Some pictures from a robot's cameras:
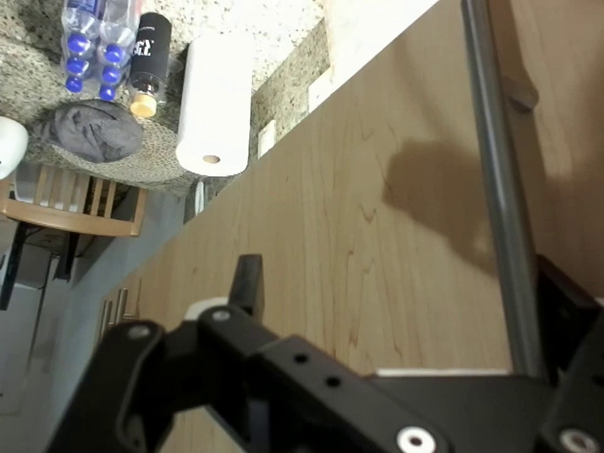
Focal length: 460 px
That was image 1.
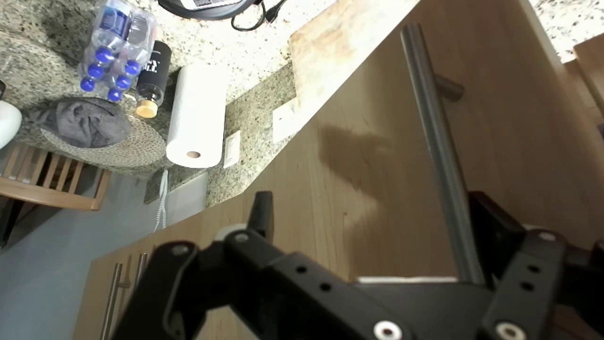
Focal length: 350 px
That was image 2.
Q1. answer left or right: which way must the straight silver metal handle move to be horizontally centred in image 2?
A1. Right

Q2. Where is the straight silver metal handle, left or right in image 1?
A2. Right

